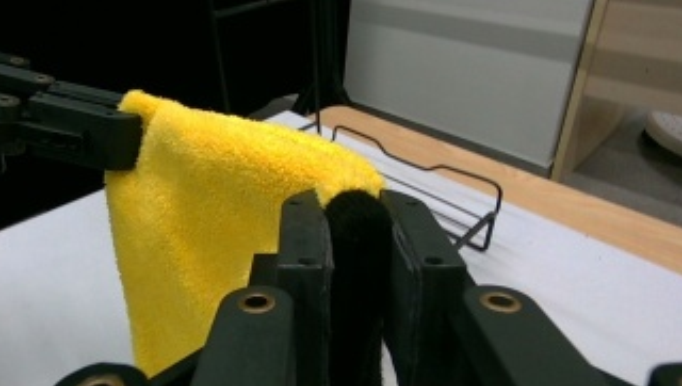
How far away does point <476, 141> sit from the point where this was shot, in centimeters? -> Looks like 167.5 centimeters.
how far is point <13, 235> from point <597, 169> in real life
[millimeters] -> Close to 1713 millimeters.
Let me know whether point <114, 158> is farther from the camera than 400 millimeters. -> Nope
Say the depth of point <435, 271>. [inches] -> 3.0 inches, roughly.
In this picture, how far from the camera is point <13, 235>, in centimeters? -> Approximately 43.0 centimeters.
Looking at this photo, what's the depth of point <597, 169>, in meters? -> Around 1.648 meters.
